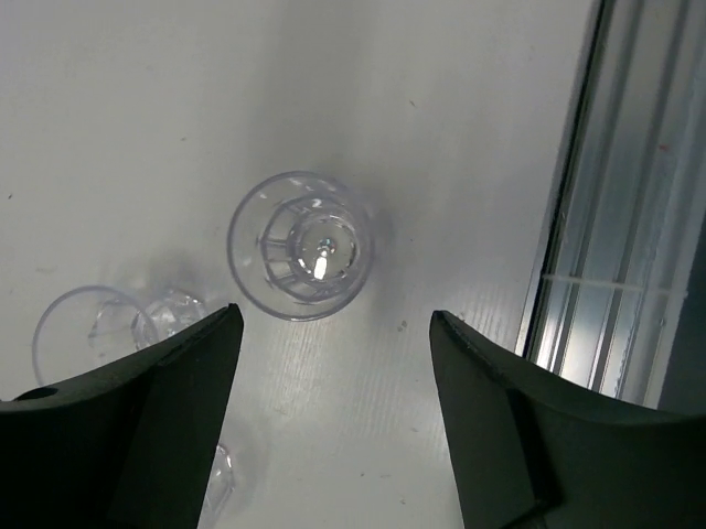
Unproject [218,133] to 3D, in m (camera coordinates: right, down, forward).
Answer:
(-0.103, -0.104, 0.335)

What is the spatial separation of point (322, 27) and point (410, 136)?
10.8 cm

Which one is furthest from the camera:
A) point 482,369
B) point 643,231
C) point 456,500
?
point 456,500

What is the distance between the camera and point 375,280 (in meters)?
0.33

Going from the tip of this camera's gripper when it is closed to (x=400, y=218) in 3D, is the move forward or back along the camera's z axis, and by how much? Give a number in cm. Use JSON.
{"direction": "forward", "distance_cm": 17.3}

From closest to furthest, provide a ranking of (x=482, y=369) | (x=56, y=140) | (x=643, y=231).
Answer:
(x=482, y=369) < (x=643, y=231) < (x=56, y=140)

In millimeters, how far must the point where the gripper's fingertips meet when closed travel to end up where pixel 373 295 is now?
178

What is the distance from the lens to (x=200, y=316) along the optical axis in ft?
1.11

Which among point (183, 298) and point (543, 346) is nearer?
point (543, 346)

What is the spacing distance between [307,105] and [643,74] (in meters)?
0.24

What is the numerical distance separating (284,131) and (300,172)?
0.03 m

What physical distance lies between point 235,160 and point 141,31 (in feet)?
0.43

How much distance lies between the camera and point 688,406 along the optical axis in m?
0.30

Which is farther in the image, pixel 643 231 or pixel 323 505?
pixel 323 505

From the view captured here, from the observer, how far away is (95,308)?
349mm

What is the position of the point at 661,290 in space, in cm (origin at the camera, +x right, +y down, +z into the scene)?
(21.8, 1.6, 30.1)

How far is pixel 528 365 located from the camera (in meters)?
0.10

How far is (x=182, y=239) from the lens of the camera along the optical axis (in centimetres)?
34.0

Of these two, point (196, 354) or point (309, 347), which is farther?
point (309, 347)

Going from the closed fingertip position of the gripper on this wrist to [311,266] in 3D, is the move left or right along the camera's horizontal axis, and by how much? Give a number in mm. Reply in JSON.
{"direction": "left", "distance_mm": 24}

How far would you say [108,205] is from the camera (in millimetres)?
346

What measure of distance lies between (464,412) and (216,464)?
289mm

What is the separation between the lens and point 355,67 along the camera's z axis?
1.060 ft

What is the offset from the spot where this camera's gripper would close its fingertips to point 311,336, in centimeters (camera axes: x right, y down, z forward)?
(-2.5, 3.6, 18.2)

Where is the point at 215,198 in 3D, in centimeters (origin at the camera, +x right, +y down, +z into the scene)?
(-10.6, -5.3, 33.7)

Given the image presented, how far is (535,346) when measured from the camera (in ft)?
1.02

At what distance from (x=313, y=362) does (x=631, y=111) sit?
29.1 centimetres
